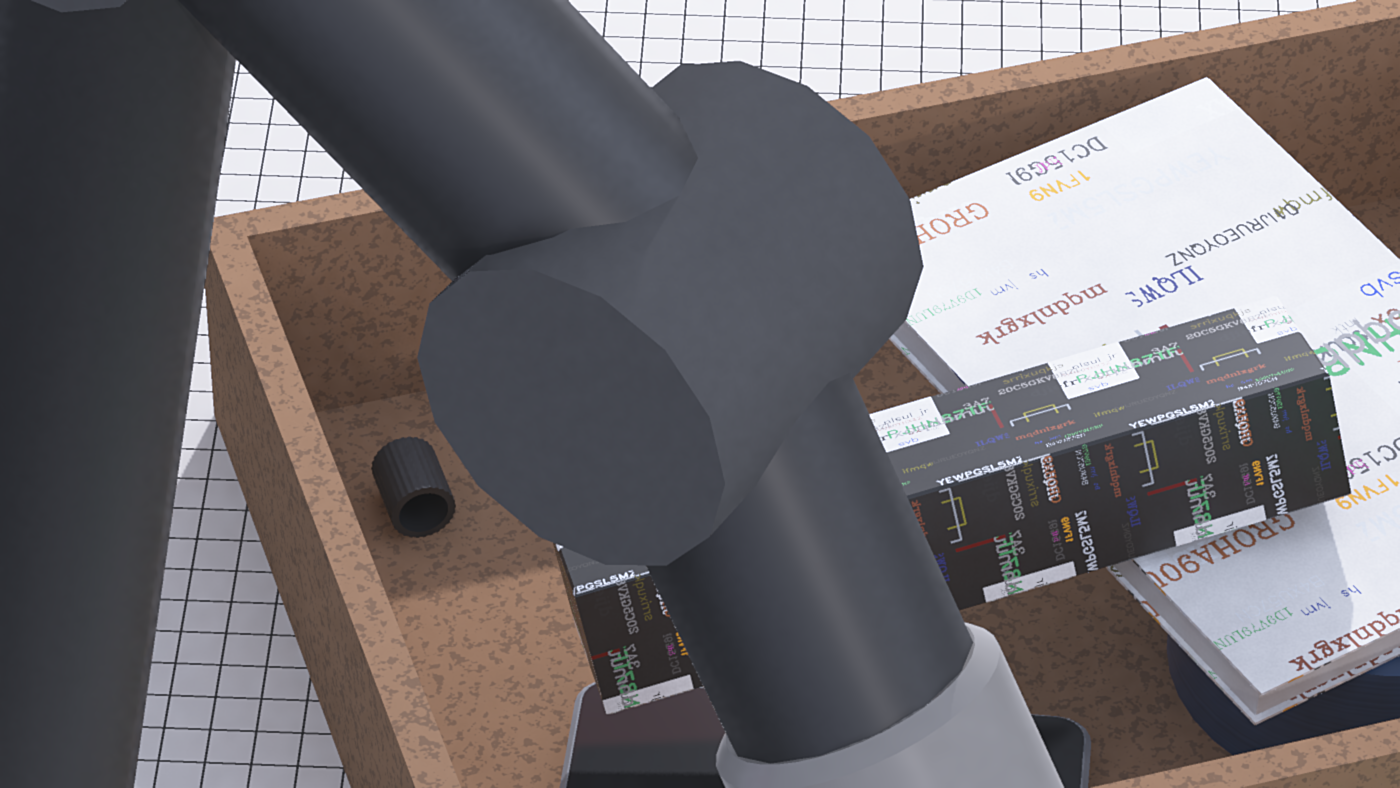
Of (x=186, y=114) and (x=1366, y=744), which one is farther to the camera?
(x=1366, y=744)

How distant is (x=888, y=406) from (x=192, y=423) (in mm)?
207

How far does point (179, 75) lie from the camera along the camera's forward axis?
0.807 metres

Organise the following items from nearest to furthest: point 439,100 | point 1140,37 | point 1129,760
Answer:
point 439,100 → point 1129,760 → point 1140,37

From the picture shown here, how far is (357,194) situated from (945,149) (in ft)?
0.587

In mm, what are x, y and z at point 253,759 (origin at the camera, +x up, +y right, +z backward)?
(-101, -124, -1453)

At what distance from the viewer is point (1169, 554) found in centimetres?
141.7

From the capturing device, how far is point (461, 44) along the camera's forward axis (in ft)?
2.559

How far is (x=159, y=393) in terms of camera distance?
0.865 metres

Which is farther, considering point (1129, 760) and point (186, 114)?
point (1129, 760)

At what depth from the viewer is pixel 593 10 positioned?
67.36 inches

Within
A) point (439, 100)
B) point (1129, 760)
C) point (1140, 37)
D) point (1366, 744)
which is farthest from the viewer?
point (1140, 37)

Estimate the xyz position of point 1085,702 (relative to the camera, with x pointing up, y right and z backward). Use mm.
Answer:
(-86, 108, -1468)

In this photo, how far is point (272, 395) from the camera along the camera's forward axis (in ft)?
4.771

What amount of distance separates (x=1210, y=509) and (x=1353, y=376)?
0.279 ft

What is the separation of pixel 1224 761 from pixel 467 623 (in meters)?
0.247

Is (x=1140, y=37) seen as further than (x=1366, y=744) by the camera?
Yes

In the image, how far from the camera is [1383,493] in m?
1.439

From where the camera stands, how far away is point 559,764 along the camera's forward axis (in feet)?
4.752

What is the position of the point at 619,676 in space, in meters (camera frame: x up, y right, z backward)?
(-0.075, -0.021, -1.397)

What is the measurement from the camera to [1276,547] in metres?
1.421

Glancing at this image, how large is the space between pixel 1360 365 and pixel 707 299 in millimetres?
714

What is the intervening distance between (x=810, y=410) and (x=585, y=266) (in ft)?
0.154
